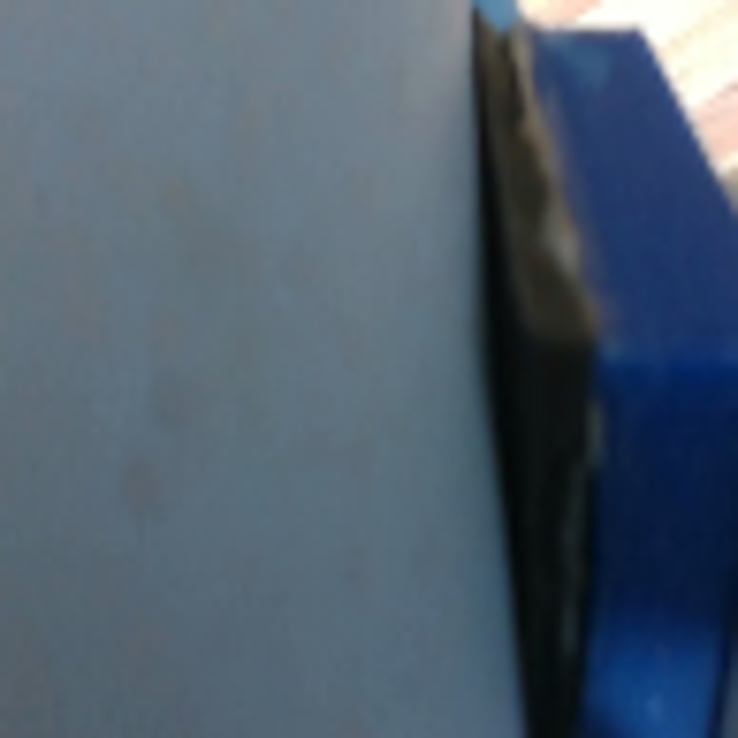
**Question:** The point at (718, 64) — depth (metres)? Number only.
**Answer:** 0.545

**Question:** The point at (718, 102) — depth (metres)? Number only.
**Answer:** 0.554

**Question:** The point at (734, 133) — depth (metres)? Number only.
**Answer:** 0.564

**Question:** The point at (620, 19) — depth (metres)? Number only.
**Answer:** 0.525

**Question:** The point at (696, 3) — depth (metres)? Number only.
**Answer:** 0.528

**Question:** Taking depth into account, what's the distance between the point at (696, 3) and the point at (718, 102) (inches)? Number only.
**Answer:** 2.0

